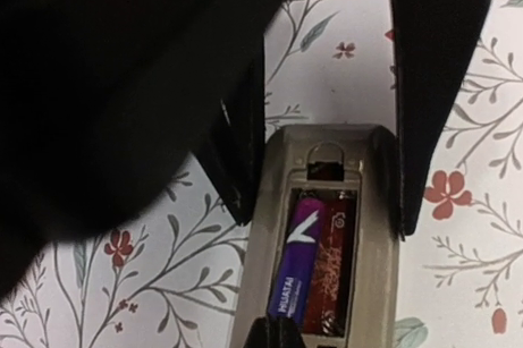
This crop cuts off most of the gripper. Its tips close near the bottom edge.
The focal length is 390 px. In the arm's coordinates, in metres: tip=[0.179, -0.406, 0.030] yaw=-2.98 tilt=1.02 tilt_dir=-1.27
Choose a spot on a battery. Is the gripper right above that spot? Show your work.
Battery: pixel (288, 303)
Spot straight below the gripper: (294, 335)
Error right in the picture ≈ 0.003 m
Error up in the picture ≈ 0.009 m
Picture right, in the arm's axes = (cos(yaw), sin(yaw)) = (cos(-2.98), sin(-2.98)) = (-0.987, -0.161)
Picture up, in the arm's axes = (-sin(yaw), cos(yaw)) = (0.161, -0.987)
Move = error right * picture right + error up * picture up = 0.003 * (-0.987, -0.161) + 0.009 * (0.161, -0.987) = (-0.002, -0.009) m
New position = tip + move = (0.179, -0.406) + (-0.002, -0.009) = (0.177, -0.415) m
Distance to move = sqrt((-0.002)^2 + (-0.009)^2) = 0.009 m
Lined up (within 0.02 m)? 0.009 < 0.02, so yes
